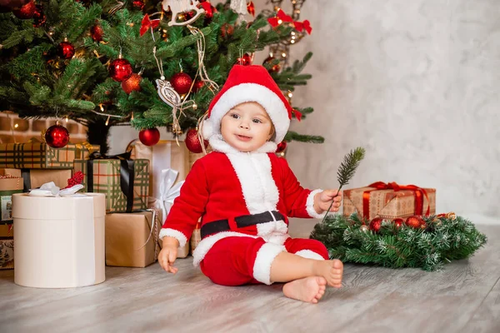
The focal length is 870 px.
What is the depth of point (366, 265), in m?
2.327
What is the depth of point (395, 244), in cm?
228.1
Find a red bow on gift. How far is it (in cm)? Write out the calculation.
Location: (396, 189)
Endpoints: (362, 195), (428, 197)
Size in the image = sqrt((428 - 362)^2 + (197 - 195)^2) = 66 px
Actual size: about 19.6 cm
Depth = focal length * actual size / size in the image = 870 * 19.6 / 66 = 258.4 cm
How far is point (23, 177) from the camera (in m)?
2.341
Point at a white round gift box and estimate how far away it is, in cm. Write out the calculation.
Location: (59, 241)
Endpoints: (37, 286), (85, 193)
Size in the image = sqrt((85 - 37)^2 + (286 - 193)^2) = 105 px
Actual size: about 24.6 cm
Depth = focal length * actual size / size in the image = 870 * 24.6 / 105 = 203.8 cm
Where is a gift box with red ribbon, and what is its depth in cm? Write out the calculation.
Location: (389, 201)
Endpoints: (343, 201), (435, 200)
Size in the image = sqrt((435 - 343)^2 + (201 - 200)^2) = 92 px
Actual size: about 26.9 cm
Depth = focal length * actual size / size in the image = 870 * 26.9 / 92 = 254.4 cm
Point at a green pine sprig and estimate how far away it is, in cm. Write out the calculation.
Location: (347, 171)
Endpoints: (322, 222), (360, 146)
Size in the image = sqrt((360 - 322)^2 + (222 - 146)^2) = 85 px
Actual size: about 19.6 cm
Depth = focal length * actual size / size in the image = 870 * 19.6 / 85 = 200.6 cm
